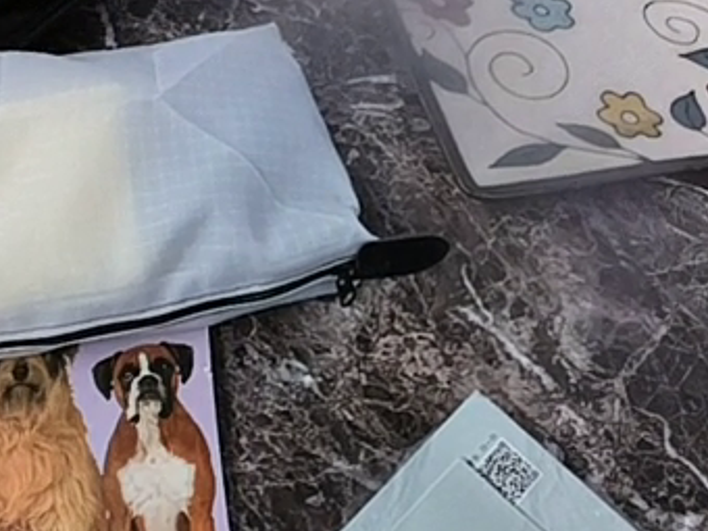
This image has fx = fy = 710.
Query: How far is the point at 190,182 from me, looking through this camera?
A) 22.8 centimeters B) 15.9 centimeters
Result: A
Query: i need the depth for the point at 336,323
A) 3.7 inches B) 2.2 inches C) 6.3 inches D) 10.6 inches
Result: D
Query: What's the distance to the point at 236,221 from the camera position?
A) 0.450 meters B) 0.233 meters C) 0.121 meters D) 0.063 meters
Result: B
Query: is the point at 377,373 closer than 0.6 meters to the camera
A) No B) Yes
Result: B
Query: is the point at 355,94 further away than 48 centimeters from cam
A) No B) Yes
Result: A
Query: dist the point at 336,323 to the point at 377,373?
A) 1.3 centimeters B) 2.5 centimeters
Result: B
